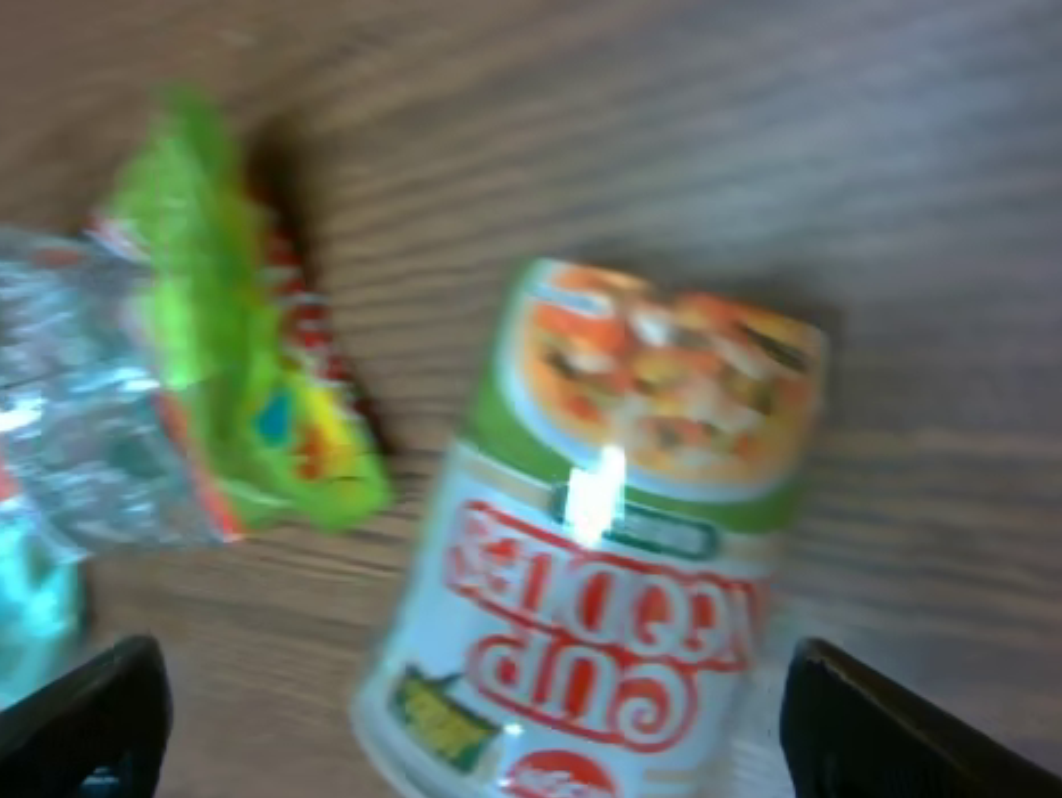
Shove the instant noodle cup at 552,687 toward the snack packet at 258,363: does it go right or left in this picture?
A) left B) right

A)

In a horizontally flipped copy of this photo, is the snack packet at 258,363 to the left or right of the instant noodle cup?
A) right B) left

A)

